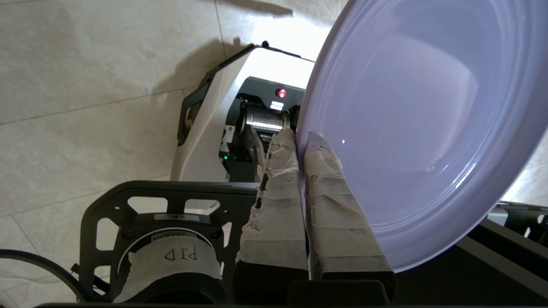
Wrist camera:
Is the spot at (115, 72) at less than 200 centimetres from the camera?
yes
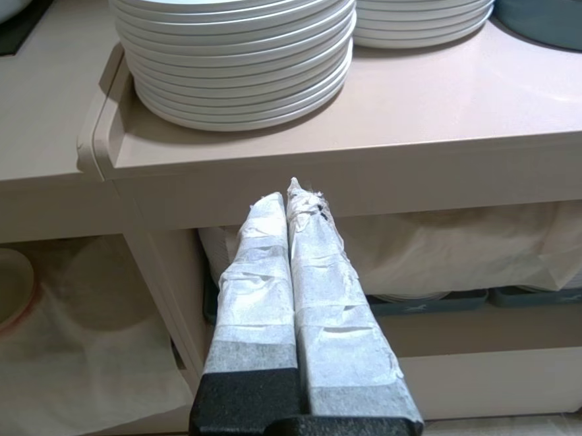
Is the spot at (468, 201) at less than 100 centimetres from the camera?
yes
